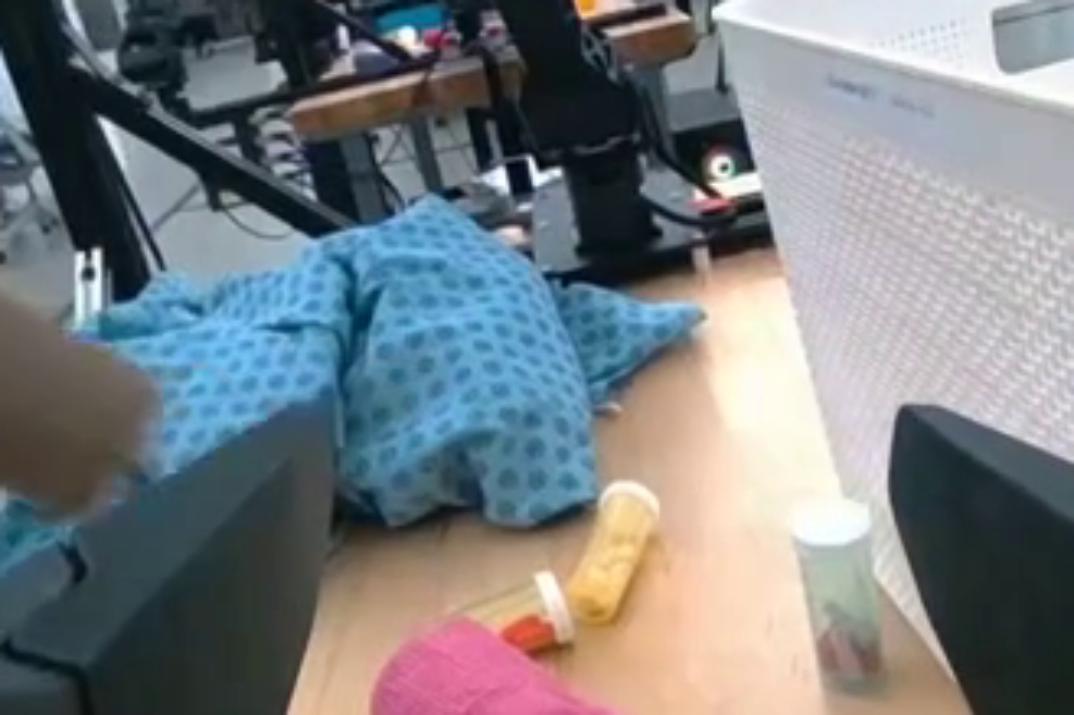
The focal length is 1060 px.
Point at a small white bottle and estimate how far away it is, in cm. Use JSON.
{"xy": [837, 595], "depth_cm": 33.8}
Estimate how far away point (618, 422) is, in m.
0.561
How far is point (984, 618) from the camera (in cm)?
8.9
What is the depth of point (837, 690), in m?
0.349
